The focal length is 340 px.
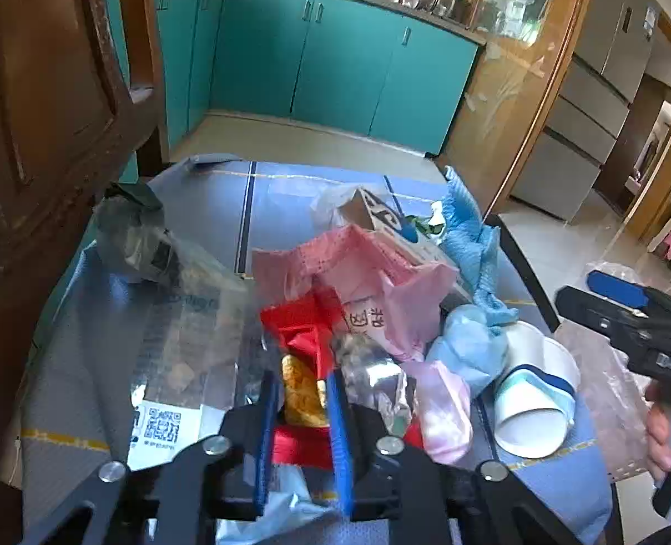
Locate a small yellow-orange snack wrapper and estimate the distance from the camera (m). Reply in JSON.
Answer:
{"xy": [301, 392], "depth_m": 0.125}

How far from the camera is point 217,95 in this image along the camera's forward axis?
58.40 inches

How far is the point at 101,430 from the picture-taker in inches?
5.27

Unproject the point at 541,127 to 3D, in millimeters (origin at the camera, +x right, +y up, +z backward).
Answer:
(814, 575, -1070)

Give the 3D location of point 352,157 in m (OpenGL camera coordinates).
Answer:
(0.084, 0.531, -1.518)

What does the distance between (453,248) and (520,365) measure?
0.359 ft

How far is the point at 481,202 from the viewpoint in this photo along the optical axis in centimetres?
135.6

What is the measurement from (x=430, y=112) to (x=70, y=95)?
1.776 m

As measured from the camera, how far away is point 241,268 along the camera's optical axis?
10.46 inches

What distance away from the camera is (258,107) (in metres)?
1.559

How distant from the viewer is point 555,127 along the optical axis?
4.818 ft

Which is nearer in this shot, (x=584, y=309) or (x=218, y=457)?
(x=218, y=457)

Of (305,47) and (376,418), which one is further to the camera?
(305,47)

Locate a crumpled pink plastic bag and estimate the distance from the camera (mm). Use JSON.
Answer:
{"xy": [370, 284], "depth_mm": 175}

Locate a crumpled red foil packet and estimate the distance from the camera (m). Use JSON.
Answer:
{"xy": [303, 329], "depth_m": 0.143}

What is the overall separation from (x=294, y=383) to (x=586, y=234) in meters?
2.632

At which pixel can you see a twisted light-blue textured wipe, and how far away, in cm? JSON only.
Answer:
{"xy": [470, 240], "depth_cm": 25.2}

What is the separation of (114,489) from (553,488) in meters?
0.261

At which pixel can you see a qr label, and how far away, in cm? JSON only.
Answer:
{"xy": [164, 427], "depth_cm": 12.1}

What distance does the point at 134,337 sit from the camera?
0.196 meters

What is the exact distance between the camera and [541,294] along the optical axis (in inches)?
45.46
